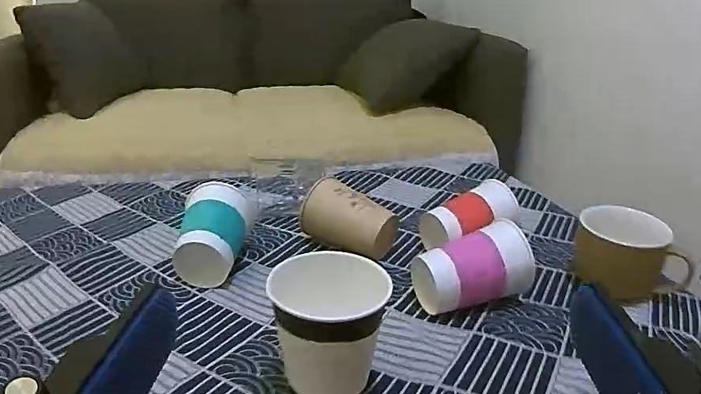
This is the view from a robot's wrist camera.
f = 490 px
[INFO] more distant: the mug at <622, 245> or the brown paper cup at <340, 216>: The brown paper cup.
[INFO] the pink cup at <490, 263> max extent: 10.5 cm.
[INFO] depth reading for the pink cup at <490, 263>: 39.7 cm.
